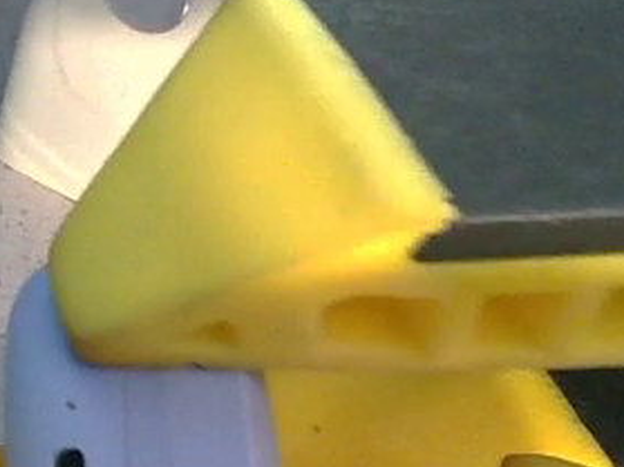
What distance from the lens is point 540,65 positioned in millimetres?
75

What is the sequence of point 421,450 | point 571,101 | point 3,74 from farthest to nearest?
point 3,74, point 421,450, point 571,101

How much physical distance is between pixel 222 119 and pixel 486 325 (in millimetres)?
31

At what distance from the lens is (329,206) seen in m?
0.069

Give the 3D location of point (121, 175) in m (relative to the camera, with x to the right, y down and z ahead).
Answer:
(-0.019, -0.006, 0.086)

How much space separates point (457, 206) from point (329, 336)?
0.064 ft

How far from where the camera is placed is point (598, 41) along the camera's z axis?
76 mm

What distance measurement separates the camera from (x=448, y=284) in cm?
7.1

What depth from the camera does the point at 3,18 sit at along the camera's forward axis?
1.935 ft

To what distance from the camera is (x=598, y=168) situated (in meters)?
0.068

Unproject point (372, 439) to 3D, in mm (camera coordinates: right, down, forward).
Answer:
(8, 27, 119)

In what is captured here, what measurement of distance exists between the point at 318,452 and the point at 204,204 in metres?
0.052

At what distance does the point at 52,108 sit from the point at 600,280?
37.2 cm

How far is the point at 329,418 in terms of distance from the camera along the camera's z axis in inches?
4.75

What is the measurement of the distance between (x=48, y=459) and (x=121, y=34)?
329mm

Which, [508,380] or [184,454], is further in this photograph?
[508,380]

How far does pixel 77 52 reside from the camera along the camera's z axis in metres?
0.392

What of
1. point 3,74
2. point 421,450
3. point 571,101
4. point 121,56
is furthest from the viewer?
point 3,74

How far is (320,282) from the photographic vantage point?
7.0 centimetres

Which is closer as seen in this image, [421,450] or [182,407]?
[182,407]

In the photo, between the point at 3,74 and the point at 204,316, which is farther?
the point at 3,74

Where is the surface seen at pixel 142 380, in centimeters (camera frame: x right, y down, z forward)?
(-1.6, 1.4, 8.2)

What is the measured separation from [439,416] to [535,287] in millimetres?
53
